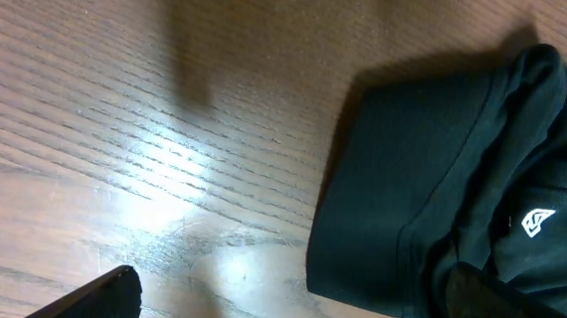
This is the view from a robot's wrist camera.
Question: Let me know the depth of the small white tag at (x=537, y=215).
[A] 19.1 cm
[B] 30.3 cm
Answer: [A]

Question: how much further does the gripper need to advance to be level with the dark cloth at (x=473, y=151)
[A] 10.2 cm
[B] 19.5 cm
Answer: [A]

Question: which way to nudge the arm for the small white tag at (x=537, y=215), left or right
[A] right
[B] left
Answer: [A]

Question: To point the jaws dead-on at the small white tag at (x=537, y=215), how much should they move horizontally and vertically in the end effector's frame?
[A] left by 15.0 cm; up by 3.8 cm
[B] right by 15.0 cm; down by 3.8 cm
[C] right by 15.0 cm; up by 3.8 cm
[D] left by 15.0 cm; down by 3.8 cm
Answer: [B]

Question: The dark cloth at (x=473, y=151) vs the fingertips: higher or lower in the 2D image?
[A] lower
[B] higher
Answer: [B]

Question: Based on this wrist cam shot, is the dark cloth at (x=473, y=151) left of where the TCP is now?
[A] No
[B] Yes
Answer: [A]

